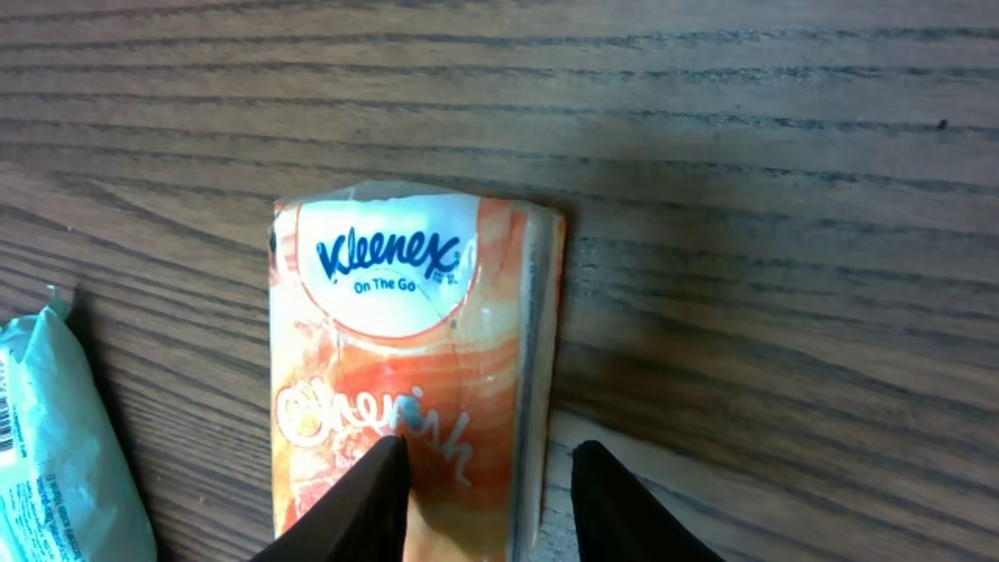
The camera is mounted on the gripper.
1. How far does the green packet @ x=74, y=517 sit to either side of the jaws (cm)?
For the green packet @ x=74, y=517: 10.9 centimetres to the left.
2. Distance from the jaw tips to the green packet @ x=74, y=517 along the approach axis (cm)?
The green packet @ x=74, y=517: 2.0 centimetres.
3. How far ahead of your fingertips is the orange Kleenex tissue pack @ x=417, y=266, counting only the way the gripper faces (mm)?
10 millimetres ahead.
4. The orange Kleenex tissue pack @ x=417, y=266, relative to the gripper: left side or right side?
Easy: left.
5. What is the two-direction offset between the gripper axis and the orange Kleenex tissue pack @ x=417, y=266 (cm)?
The alignment correction needed for the orange Kleenex tissue pack @ x=417, y=266 in the gripper's frame is 1.3 centimetres to the left and 3.6 centimetres up.
